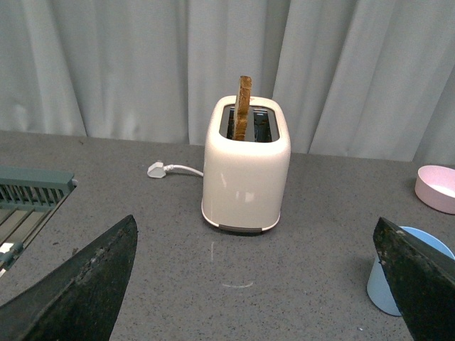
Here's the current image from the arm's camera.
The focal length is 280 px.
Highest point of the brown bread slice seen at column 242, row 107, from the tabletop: 23.9 centimetres
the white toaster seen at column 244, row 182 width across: 12.4 centimetres
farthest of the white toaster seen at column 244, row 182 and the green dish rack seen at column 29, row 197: the green dish rack
